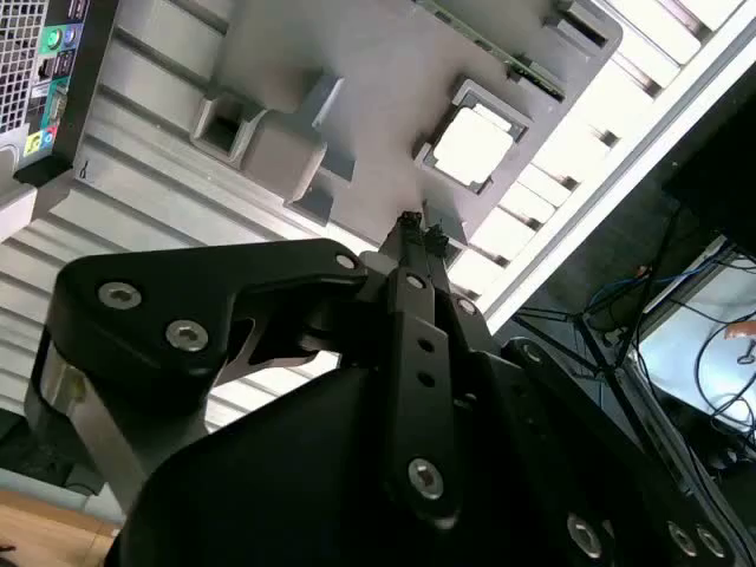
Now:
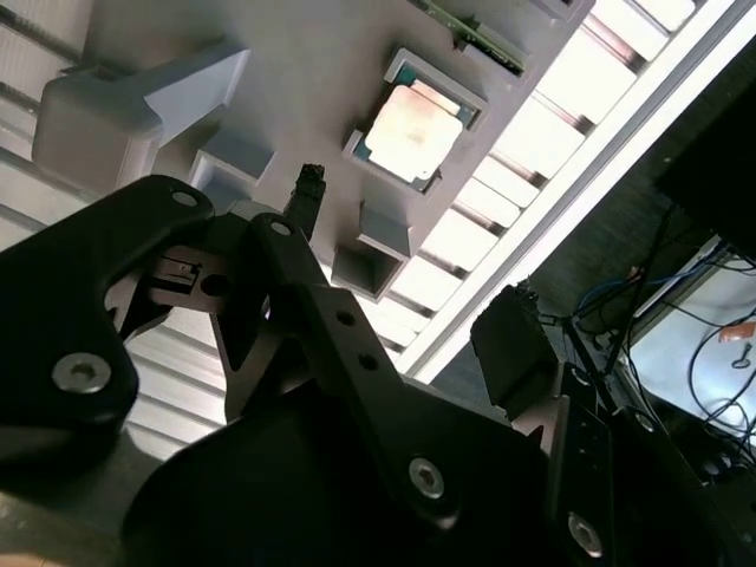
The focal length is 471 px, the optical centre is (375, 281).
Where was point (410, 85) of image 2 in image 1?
[472, 108]
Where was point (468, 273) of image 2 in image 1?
[508, 262]
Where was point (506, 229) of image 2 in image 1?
[541, 224]
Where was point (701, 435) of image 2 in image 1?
[708, 430]
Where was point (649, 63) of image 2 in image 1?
[663, 89]
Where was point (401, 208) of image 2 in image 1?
[457, 206]
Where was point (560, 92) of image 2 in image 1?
[591, 113]
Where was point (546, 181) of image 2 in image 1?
[576, 184]
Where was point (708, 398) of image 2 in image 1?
[714, 393]
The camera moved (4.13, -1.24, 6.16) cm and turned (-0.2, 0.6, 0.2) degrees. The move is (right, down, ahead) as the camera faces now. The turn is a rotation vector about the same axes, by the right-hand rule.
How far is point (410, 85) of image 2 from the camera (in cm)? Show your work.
In image 1: (472, 108)
Lens distortion: small
With the camera's turn undone = (472, 108) rotated by (0.2, -0.6, -0.2) degrees = (466, 106)
Disparity in x = 466 - 410 = 56 px
Pixels from centre = 466 - 375 = 91 px
Depth = (focal length * move right - pixels from centre * move ahead) / disparity = (471 * 4.13 - 91 * 6.16) / 56 = (1945.23 - 560.56) / 56 = 1384.67 / 56 = 24.7 cm
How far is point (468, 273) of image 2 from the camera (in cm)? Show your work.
In image 1: (508, 262)
Lens distortion: small
With the camera's turn undone = (508, 262) rotated by (0.2, -0.6, -0.2) degrees = (503, 260)
Disparity in x = 503 - 468 = 35 px
Pixels from centre = 503 - 375 = 128 px
Depth = (focal length * move right - pixels from centre * move ahead) / disparity = (471 * 4.13 - 128 * 6.16) / 35 = (1945.23 - 788.48) / 35 = 1156.75 / 35 = 33.0 cm
